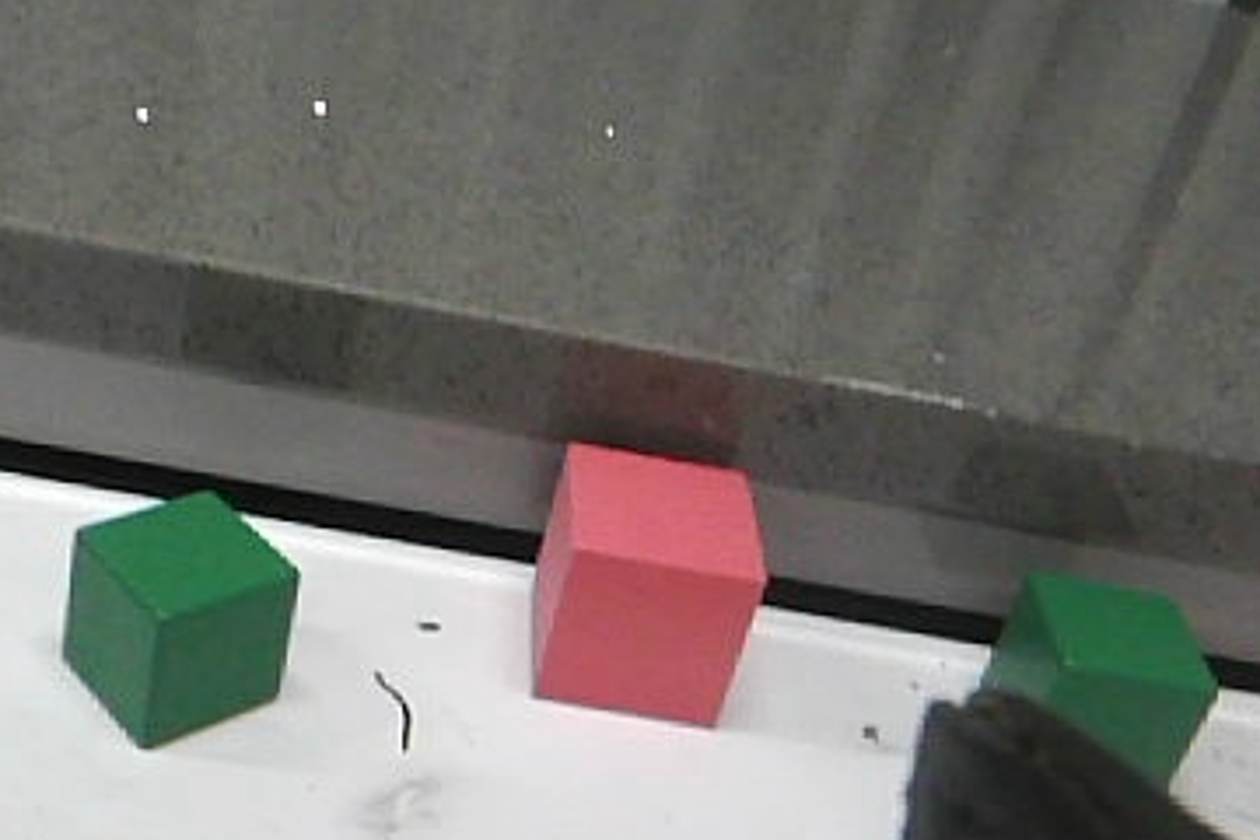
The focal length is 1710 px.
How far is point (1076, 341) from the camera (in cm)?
61.6
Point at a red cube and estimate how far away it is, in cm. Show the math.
Position in the image: (649, 565)
Edge pixels: (628, 708), (671, 460)
Size in the image = sqrt((671 - 628)**2 + (708 - 460)**2) = 252 px
Physical size ~ 8.0 cm
Depth = focal length * physical size / size in the image = 1710 * 8.0 / 252 = 54.3 cm
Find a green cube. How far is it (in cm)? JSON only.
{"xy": [183, 600], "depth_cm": 47.3}
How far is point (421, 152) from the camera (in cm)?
66.1
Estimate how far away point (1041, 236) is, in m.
0.700
